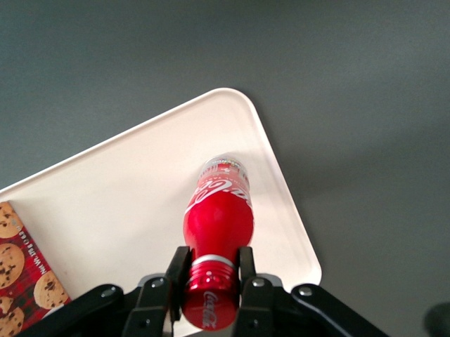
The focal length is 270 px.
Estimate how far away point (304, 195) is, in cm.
30.5
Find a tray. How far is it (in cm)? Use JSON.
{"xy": [102, 212], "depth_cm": 31.4}
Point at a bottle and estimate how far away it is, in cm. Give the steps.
Position in the image: (218, 227)
Opposite edges: (185, 242), (248, 243)
Apparent size = sqrt((248 - 185)^2 + (243 - 242)^2) = 63 px
Physical size: about 3.7 cm
Depth = focal length * physical size / apparent size = 270 * 3.7 / 63 = 15.9 cm
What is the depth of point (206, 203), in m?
0.17
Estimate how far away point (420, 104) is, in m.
0.28
